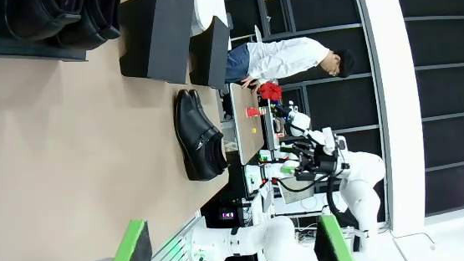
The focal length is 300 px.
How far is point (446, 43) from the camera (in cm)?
374.5
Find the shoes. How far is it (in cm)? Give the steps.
Pixel: (198, 137)
Endpoints: (186, 90), (212, 179)
Span in the image = sqrt((212 - 186)^2 + (179 - 90)^2) = 93 px
Actual span: about 26.7 cm
Depth = focal length * actual span / span in the image = 300 * 26.7 / 93 = 86.1 cm
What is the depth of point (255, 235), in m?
1.060
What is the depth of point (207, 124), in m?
0.899
